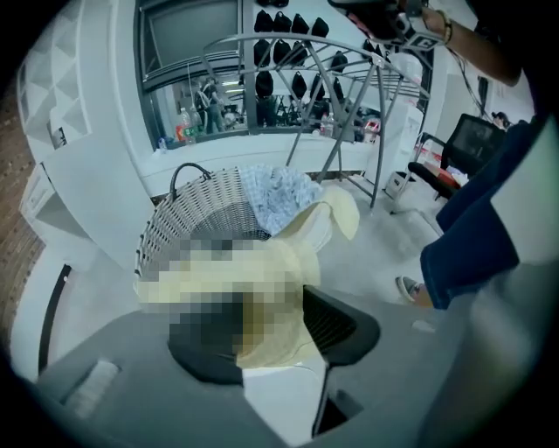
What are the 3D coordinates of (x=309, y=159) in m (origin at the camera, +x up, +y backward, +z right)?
(0.528, -1.063, 0.281)

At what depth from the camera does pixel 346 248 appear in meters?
0.667

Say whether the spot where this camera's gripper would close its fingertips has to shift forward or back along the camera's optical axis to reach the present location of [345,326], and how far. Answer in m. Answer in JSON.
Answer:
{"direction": "back", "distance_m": 0.057}

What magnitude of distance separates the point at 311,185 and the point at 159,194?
1298mm

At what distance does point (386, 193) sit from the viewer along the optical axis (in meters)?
1.054

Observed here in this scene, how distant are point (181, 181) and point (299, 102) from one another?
1.069 m

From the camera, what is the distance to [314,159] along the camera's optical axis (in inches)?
42.11

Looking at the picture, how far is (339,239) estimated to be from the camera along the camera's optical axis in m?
0.712

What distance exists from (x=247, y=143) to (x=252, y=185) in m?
0.737

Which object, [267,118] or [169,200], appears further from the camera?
[267,118]

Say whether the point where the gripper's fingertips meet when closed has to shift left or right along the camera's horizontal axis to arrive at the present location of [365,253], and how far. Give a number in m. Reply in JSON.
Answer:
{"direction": "right", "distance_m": 0.475}

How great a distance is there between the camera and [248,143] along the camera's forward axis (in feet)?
3.083

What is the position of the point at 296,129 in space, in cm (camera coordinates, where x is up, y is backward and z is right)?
(90.0, -113.6, 19.1)

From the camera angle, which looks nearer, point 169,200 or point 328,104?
point 169,200

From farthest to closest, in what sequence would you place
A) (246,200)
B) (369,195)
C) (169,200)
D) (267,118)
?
(267,118) → (369,195) → (246,200) → (169,200)

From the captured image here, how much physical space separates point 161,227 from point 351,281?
723mm

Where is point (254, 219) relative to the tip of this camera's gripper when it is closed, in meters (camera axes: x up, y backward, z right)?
(0.060, -0.422, -0.100)

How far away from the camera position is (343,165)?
1164 mm

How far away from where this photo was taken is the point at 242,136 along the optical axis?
41.32 inches

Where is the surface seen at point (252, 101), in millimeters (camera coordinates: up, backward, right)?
(984, -855, -199)

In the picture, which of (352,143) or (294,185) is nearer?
(294,185)

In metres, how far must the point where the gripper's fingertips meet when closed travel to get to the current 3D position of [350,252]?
0.669

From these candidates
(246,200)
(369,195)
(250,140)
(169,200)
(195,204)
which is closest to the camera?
(169,200)

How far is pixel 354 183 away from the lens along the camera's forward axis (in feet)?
3.325

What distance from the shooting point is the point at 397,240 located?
0.671 m

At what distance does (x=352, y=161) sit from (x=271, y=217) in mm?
1170

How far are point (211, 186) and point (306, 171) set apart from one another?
93.5 cm
